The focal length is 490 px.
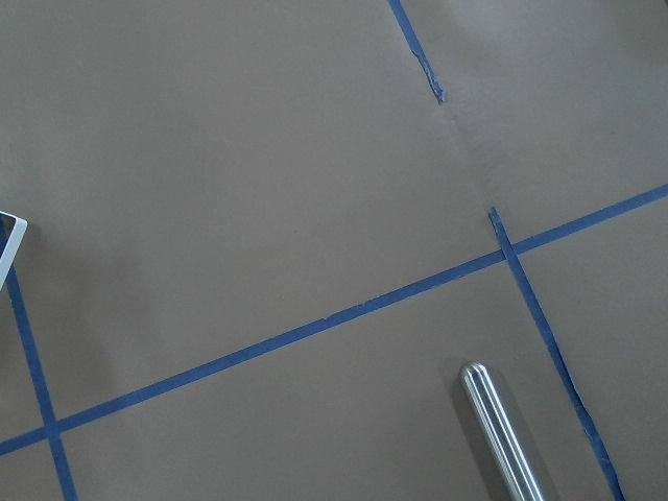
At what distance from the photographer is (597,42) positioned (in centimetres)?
45.2

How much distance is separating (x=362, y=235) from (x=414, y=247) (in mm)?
46

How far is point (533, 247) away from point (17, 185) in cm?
45.1

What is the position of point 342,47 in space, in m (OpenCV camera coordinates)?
(0.008, -0.190, 0.449)

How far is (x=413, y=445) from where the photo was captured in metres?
0.384

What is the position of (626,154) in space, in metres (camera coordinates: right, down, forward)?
(0.260, -0.088, 0.431)

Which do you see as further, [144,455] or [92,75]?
[92,75]

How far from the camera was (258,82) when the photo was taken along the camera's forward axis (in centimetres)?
44.2

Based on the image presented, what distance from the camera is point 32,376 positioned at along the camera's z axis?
39.3 cm

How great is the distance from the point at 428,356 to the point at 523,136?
8.40 inches

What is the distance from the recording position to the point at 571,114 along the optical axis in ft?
1.437

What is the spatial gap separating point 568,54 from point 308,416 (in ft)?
1.310

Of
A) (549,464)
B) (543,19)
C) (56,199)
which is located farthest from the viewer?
(543,19)

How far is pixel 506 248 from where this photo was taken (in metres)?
0.414

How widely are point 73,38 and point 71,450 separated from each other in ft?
1.194

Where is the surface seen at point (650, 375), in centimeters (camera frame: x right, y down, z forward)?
(25.8, 10.0, 39.5)

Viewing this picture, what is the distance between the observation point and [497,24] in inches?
17.88

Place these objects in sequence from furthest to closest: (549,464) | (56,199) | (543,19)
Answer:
1. (543,19)
2. (56,199)
3. (549,464)

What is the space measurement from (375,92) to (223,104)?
5.40 inches

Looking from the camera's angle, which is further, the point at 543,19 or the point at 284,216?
the point at 543,19

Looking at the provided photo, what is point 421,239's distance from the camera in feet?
1.363

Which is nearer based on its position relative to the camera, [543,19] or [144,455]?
[144,455]

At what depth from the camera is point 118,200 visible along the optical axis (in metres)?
0.420
